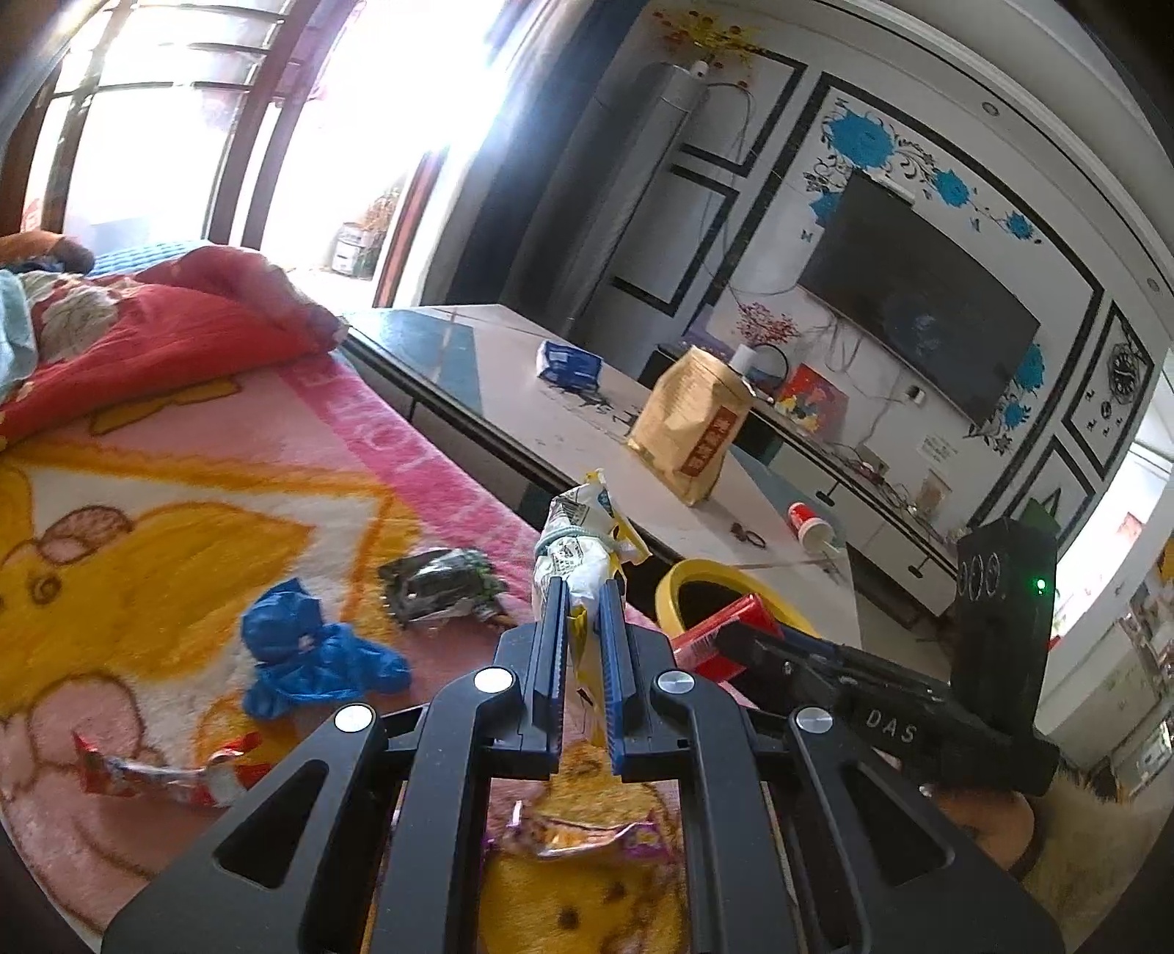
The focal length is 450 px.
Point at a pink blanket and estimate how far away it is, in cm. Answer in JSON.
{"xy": [221, 470], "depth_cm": 25.1}
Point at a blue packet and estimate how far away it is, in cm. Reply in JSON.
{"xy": [569, 364], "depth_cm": 105.1}
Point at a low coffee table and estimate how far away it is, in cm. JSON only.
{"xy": [514, 382], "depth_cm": 95.5}
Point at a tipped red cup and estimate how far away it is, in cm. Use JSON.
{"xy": [808, 525], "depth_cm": 90.3}
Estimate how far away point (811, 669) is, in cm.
14.8
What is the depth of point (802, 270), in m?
1.875
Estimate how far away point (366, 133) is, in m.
1.619
